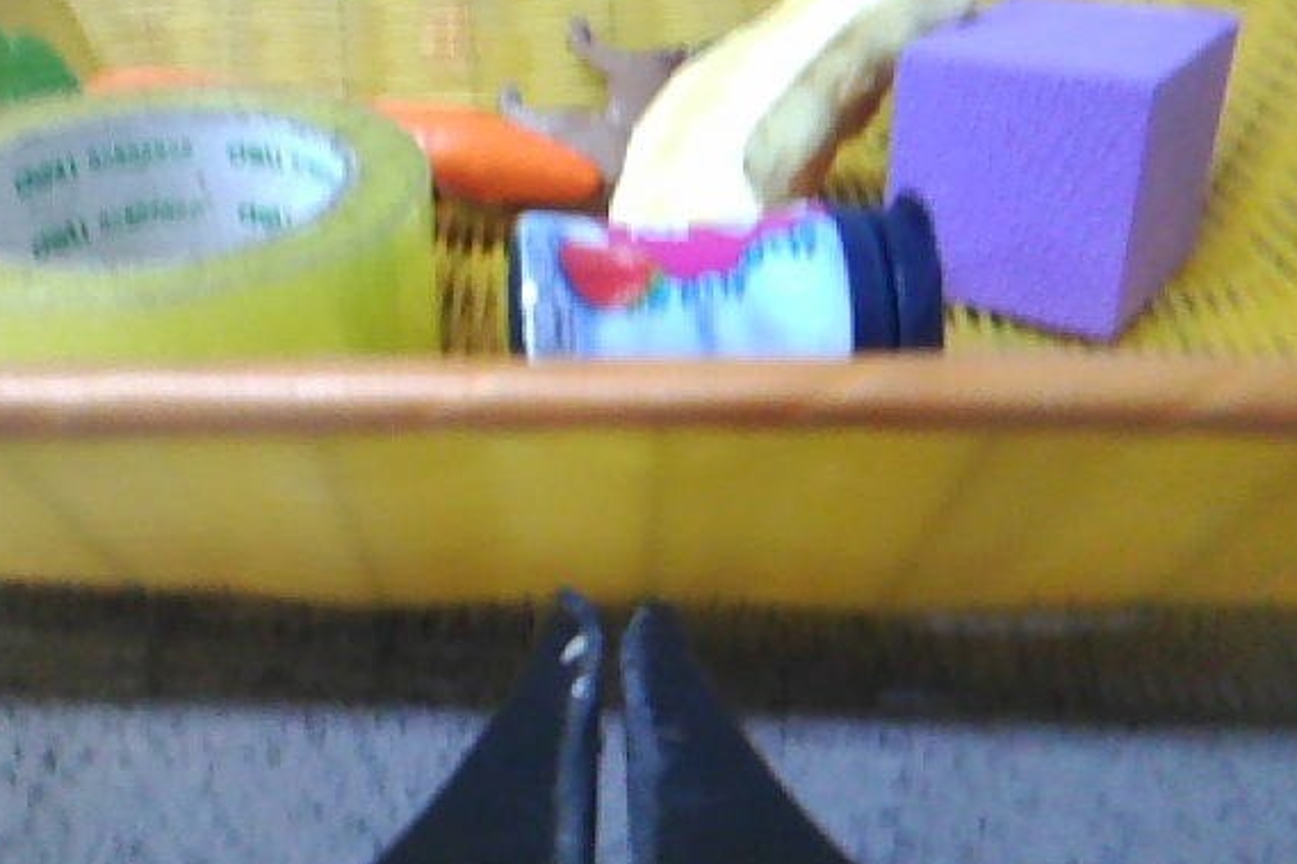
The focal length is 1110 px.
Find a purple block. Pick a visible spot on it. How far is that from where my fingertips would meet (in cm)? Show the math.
Where the fingertips would meet: pixel (605, 685), depth ≈ 11.7 cm
Purple block: pixel (1056, 156), depth ≈ 25.1 cm
Forward = object depth - fingertip depth = 25.1 - 11.7 = 13.4 cm
Right of the fingertips ≈ 10.2 cm
Down from the fingertips ≈ -8.2 cm
Total distance = √(forward² + right² + down²) = √(13.4² + 10.2² + (-8.2)²) = 18.7 cm
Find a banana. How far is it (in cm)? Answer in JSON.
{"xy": [787, 76], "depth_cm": 28.8}
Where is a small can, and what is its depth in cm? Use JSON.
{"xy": [716, 288], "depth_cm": 20.3}
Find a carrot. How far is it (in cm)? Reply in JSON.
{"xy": [477, 151], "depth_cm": 30.4}
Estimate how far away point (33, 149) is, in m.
0.244
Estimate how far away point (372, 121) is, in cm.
25.4
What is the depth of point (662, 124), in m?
0.301
